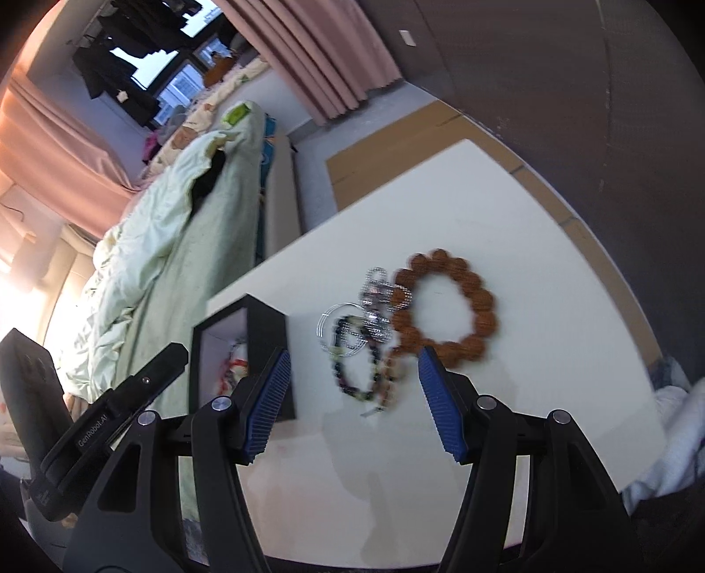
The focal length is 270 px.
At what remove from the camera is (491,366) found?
16.9 centimetres

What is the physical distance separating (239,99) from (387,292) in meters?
1.705

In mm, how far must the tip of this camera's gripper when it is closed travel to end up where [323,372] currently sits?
124

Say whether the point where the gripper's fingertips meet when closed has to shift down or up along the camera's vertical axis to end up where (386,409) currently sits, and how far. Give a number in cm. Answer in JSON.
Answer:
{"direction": "down", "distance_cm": 6.4}

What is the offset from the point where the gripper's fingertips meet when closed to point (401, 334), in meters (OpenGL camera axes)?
(0.036, -0.004, -0.076)

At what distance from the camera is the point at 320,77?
119.3 cm

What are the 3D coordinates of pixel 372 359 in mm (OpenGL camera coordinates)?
(16, -65, -220)

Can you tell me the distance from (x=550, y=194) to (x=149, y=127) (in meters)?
3.249

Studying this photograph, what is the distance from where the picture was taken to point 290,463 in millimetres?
209

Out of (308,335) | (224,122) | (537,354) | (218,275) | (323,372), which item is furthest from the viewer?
(224,122)

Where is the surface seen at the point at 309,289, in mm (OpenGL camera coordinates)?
(-49, -8, -297)

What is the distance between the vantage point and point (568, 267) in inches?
6.31

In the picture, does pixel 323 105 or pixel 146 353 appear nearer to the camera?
pixel 146 353

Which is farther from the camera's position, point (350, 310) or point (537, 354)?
point (350, 310)

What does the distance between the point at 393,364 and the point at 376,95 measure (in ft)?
5.895

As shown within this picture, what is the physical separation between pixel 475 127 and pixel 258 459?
1218mm

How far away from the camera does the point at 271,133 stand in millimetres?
1188

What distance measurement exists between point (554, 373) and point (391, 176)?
99.3 centimetres

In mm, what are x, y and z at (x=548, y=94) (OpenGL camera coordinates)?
(459, 442, -393)

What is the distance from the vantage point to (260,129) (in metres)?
1.070

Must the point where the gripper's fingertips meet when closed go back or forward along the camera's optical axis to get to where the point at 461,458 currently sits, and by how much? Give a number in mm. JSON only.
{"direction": "back", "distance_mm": 67}

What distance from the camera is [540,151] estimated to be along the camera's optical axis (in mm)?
590

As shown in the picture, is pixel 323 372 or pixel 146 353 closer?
pixel 323 372

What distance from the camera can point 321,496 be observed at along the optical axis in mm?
180

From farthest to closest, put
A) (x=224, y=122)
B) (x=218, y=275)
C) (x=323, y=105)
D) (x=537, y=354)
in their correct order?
(x=323, y=105) > (x=224, y=122) > (x=218, y=275) > (x=537, y=354)

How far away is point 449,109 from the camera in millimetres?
1031

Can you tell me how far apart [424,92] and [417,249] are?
145.2cm
